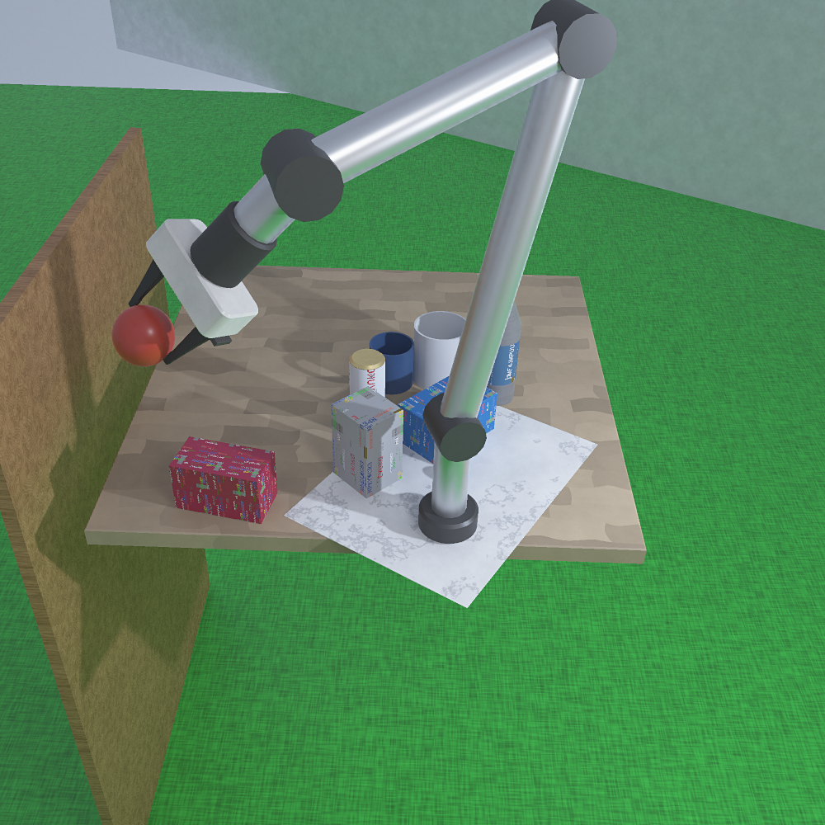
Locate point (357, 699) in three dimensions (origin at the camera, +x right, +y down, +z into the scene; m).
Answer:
(-0.128, 0.667, 2.173)

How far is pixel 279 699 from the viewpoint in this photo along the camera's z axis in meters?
2.167

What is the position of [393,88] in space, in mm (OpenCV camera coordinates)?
(-102, -1779, 5133)

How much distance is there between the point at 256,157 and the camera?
474.4 cm

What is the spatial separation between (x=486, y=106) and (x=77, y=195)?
3869 millimetres

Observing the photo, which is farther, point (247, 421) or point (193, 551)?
point (193, 551)

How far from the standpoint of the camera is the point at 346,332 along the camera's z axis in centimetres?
167.4

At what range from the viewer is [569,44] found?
893 mm

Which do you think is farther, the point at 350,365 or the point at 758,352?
the point at 758,352

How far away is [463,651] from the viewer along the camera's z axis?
2291mm

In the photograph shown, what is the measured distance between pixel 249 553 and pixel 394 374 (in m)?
1.199

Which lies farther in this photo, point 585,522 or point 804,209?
point 804,209

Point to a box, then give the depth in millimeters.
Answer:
(367, 440), 1260 millimeters

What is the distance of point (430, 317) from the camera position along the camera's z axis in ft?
5.063

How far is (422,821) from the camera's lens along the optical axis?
1.938 meters

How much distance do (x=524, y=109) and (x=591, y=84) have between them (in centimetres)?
39.1

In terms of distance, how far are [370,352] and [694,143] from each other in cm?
349.7

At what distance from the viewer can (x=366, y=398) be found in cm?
130.2
